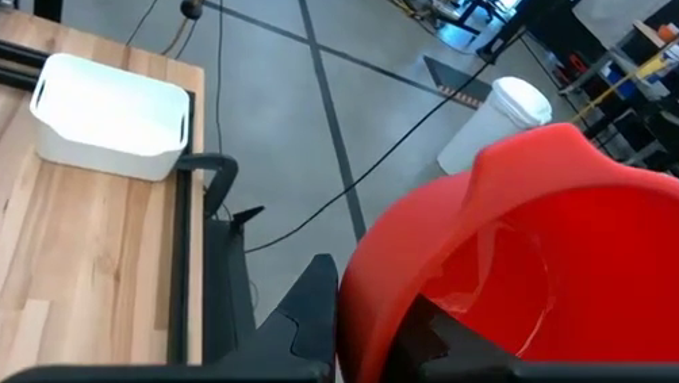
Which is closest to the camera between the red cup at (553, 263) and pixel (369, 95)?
Looks like the red cup at (553, 263).

